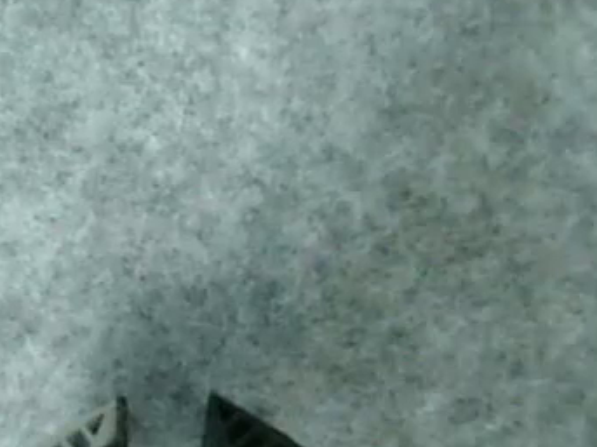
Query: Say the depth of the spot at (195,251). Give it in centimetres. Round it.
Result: 11cm
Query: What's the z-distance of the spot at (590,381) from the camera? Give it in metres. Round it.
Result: 0.13m
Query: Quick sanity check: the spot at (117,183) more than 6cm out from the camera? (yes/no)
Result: yes
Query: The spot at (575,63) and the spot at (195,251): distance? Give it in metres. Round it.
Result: 0.06m
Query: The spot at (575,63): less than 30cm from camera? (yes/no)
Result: yes
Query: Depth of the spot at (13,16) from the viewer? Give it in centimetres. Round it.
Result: 10cm
